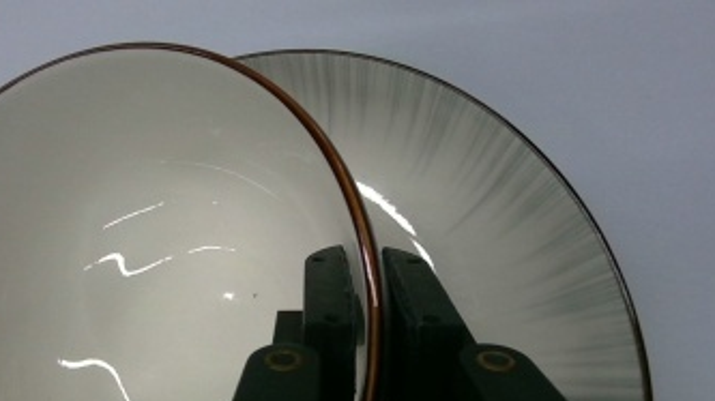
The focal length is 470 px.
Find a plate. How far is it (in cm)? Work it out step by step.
Location: (473, 204)
Opposite edges: (309, 50), (647, 380)
Apparent size = sqrt((647 - 309)**2 + (380 - 50)**2) = 472 px
Physical size ~ 11.8 cm
Distance = focal length * physical size / apparent size = 470 * 11.8 / 472 = 11.8 cm
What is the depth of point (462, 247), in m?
0.130
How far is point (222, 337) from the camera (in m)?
0.154
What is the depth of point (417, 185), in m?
0.135
